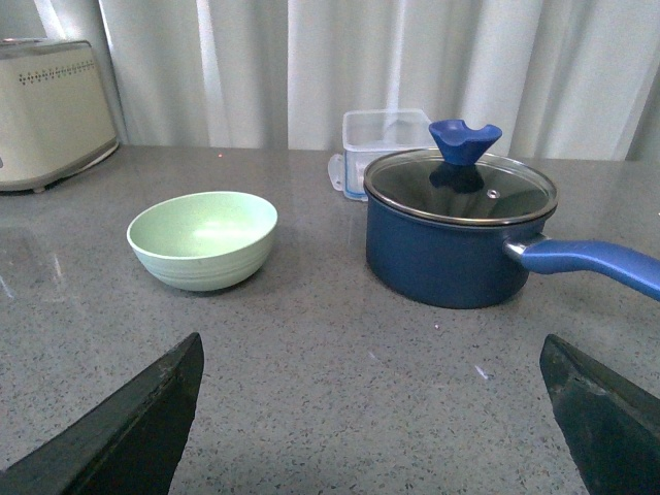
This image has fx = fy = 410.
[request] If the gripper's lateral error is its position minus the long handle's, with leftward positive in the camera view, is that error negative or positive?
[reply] Positive.
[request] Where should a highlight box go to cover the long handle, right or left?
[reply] Right.
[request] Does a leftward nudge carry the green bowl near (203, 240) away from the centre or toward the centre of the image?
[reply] Away from the centre.
